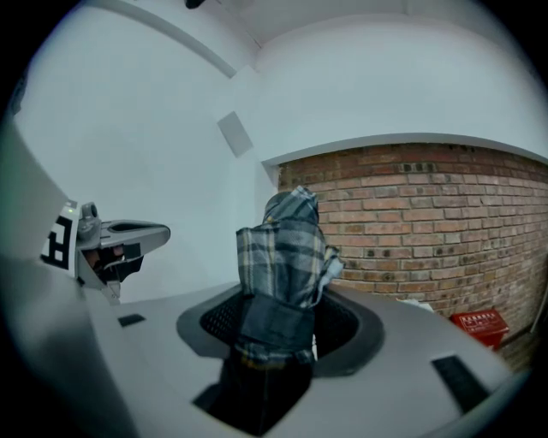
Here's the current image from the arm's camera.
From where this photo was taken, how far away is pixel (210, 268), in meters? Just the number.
0.574

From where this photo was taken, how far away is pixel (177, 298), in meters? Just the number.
0.407

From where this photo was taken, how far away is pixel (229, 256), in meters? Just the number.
0.691

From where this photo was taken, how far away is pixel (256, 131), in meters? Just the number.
0.678

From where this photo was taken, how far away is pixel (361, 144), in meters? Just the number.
0.498

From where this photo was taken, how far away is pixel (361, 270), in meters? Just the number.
0.561

